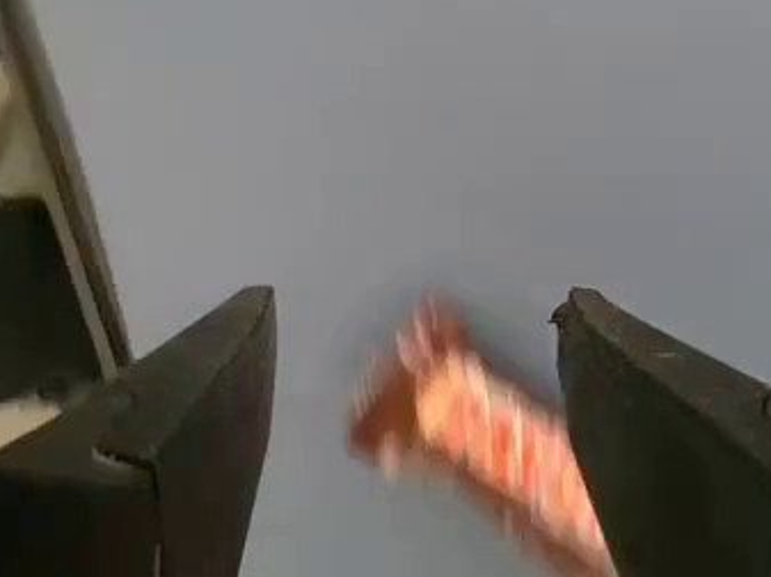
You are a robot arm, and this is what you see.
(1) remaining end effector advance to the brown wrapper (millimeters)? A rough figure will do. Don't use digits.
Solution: fifty-eight millimetres
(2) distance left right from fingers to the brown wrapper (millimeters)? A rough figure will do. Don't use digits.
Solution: right thirteen millimetres
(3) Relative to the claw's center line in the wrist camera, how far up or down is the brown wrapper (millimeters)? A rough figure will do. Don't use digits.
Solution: down sixty-five millimetres
